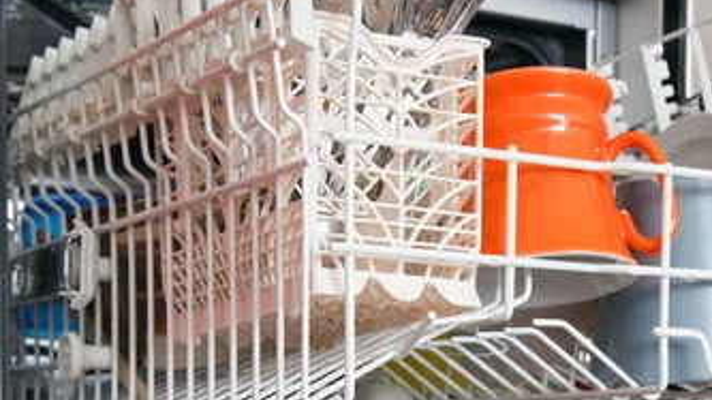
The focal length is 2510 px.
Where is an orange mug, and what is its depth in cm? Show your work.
Position in the image: (552, 189)
Edges: (524, 69), (601, 294)
Apparent span = sqrt((601 - 524)^2 + (294 - 69)^2) = 238 px
Actual span ≈ 11.7 cm
Distance from the camera = focal length * actual span / apparent span = 2510 * 11.7 / 238 = 123.4 cm
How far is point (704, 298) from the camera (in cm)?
130.6
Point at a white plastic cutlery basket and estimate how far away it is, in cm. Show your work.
Position in the image: (321, 180)
Edges: (184, 339), (445, 39)
Apparent span = sqrt((445 - 184)^2 + (339 - 39)^2) = 398 px
Actual span ≈ 18.6 cm
Distance from the camera = focal length * actual span / apparent span = 2510 * 18.6 / 398 = 117.3 cm
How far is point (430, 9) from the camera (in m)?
1.249
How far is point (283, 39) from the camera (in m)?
1.111
